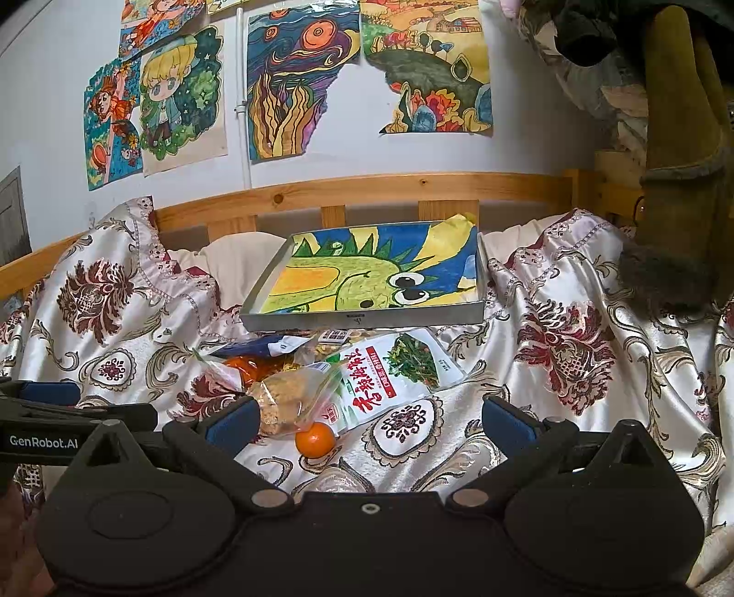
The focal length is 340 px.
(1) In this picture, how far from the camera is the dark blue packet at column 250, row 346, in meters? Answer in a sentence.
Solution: Its depth is about 0.401 meters.
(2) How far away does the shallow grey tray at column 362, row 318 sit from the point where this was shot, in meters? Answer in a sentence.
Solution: That's 0.444 meters.
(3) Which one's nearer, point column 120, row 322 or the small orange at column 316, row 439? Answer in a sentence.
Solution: The small orange at column 316, row 439 is nearer.
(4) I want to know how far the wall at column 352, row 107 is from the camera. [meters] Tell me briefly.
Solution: Close to 0.611 meters.
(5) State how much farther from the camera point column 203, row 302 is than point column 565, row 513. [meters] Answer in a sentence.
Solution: It's 0.472 meters farther away.
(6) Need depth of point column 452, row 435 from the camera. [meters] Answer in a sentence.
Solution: I'd estimate 0.245 meters.
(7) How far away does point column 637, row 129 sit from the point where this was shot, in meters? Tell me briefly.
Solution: Approximately 0.320 meters.
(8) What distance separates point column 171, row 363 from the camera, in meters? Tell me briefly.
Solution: Around 0.417 meters.
